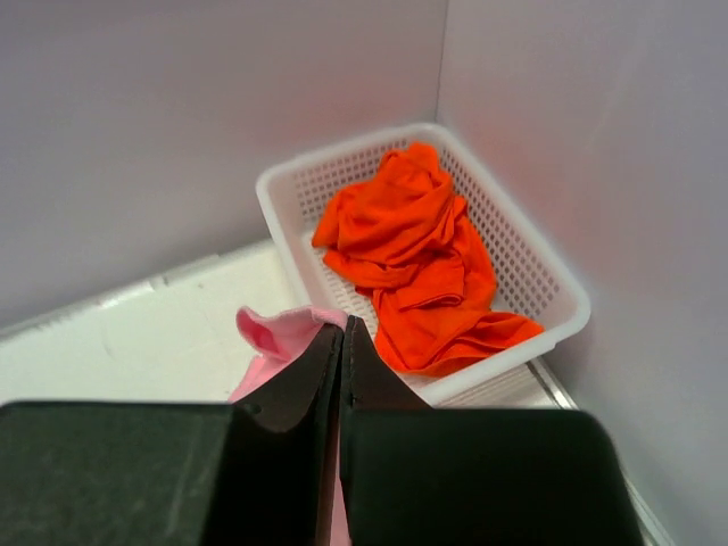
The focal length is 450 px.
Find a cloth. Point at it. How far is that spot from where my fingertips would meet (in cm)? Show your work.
Where the fingertips would meet: pixel (345, 329), depth ≈ 14.9 cm
Cloth: pixel (398, 233), depth ≈ 52.8 cm
Ahead = object depth − fingertip depth = 52.8 − 14.9 = 37.9 cm
Right of the fingertips ≈ 4.7 cm
Down from the fingertips ≈ -7.1 cm
Distance = √(ahead² + right² + down²) = √(37.9² + 4.7² + (-7.1)²) = 38.8 cm
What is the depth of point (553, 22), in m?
0.36
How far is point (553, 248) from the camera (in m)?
0.47
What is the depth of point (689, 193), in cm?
30.7
